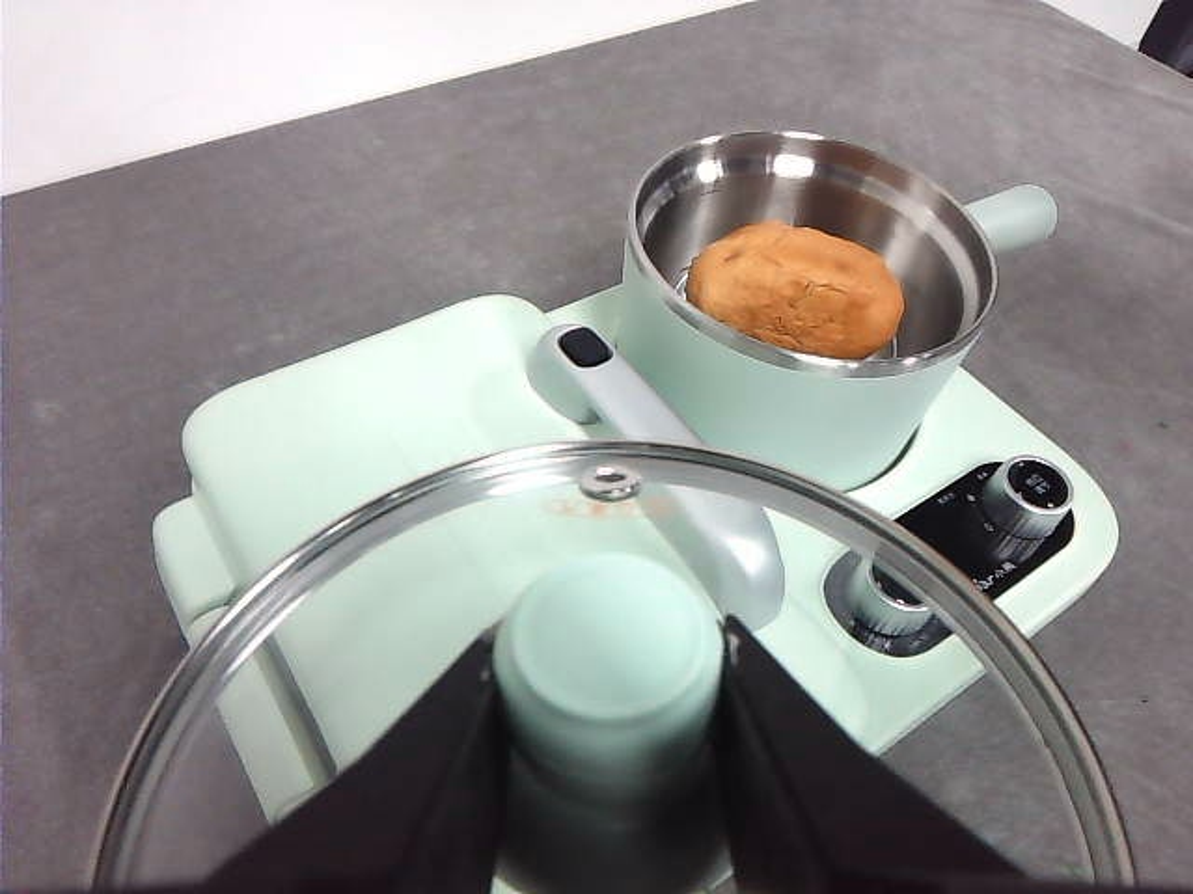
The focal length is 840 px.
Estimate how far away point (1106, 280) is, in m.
0.594
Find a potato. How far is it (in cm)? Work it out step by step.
Location: (798, 291)
Edge pixels: (693, 259), (903, 317)
Apparent size = √((903 - 693)² + (317 - 259)²) = 218 px
Physical size ≈ 9.1 cm
Depth = focal length · physical size / apparent size = 840 · 9.1 / 218 = 35.1 cm
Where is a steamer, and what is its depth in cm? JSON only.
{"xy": [795, 399], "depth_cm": 32.6}
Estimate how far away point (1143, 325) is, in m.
0.568
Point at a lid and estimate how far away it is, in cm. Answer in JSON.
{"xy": [373, 613], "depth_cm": 29.2}
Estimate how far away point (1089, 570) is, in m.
0.370
